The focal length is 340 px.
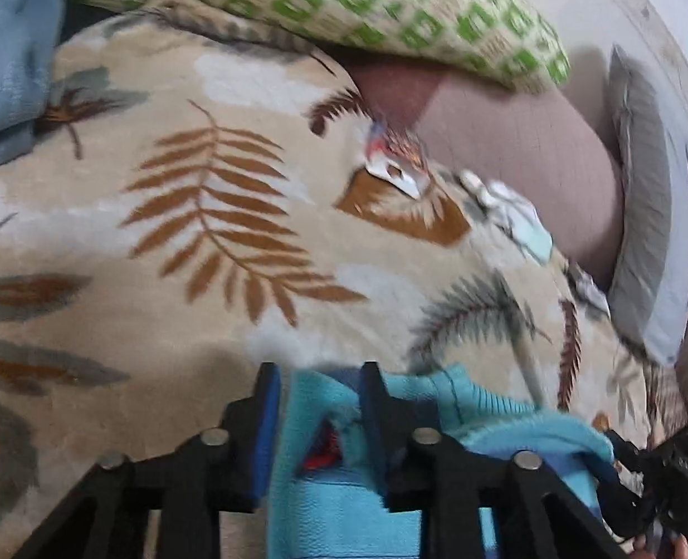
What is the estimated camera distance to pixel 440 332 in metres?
0.242

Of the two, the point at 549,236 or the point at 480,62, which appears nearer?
the point at 480,62

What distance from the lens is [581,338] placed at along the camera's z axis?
0.394 metres

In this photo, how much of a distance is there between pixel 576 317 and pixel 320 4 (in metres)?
0.501

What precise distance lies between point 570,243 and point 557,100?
232 mm

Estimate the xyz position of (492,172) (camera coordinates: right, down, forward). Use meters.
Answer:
(0.203, -0.144, 0.418)

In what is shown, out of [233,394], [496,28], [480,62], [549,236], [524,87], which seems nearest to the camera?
[233,394]

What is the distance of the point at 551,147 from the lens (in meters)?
0.400

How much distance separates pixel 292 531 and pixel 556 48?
1.593ft

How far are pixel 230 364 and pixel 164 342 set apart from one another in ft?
0.107

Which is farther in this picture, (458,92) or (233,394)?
(458,92)

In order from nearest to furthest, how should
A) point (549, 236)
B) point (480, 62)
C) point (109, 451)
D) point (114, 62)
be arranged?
1. point (109, 451)
2. point (114, 62)
3. point (480, 62)
4. point (549, 236)

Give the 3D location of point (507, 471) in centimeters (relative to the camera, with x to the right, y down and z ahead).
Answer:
(3.9, 4.4, 6.3)

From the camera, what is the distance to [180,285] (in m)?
0.156

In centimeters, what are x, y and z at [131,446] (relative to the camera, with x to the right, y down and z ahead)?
(-8.4, 6.7, 10.6)

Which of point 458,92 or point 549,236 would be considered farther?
point 549,236

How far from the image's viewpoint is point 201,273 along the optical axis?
166 millimetres

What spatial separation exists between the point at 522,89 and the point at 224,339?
0.425m

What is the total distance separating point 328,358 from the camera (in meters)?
0.181

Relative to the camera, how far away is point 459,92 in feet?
1.183

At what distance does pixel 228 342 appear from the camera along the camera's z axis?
0.155m

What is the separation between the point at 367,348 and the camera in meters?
0.199

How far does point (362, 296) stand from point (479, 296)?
13.3 centimetres
